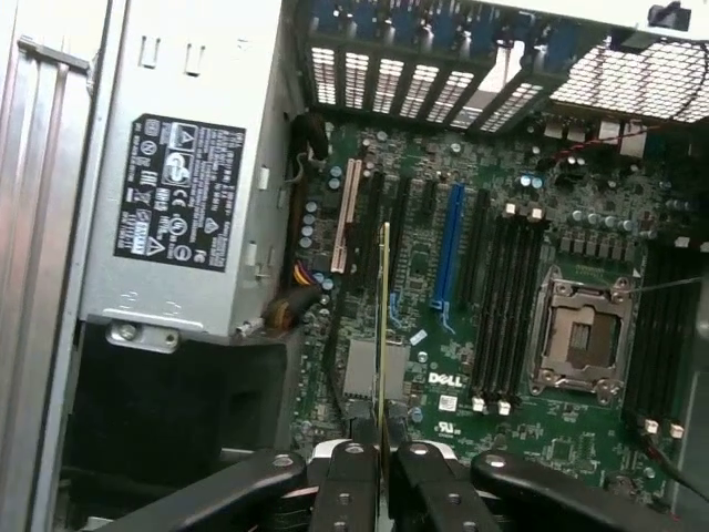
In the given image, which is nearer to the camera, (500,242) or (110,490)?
(110,490)

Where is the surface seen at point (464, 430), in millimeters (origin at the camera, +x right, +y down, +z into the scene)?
(88, 126, 344)

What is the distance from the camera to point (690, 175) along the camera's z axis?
0.348 metres

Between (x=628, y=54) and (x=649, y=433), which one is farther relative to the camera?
(x=649, y=433)

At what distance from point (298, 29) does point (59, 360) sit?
0.661 ft

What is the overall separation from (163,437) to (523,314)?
26.7 cm

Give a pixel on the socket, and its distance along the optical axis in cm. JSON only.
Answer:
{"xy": [579, 334], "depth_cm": 34.5}

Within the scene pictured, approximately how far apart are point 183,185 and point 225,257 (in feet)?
0.121

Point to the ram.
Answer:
[384,321]

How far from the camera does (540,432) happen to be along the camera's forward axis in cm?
34.5

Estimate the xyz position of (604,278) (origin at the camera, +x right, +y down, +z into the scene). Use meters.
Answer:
(0.201, 0.006, 0.346)

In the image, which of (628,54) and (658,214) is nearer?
(628,54)

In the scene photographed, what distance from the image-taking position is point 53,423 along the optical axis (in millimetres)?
190

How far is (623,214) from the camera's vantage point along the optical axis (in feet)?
1.137

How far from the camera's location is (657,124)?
0.317 m

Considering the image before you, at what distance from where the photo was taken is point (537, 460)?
344 mm

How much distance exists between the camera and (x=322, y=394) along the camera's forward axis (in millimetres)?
343

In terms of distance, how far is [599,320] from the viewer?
0.343m

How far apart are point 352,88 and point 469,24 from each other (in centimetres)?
9.1
